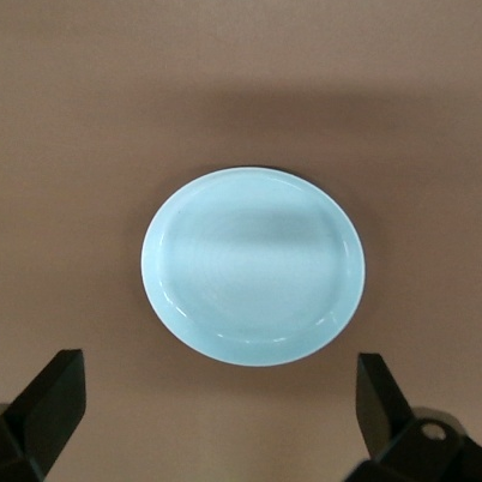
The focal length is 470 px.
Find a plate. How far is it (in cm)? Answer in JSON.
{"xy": [254, 260], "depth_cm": 39.7}
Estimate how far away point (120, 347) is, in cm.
44.2
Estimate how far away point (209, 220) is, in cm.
38.7
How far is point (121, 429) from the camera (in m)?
0.476
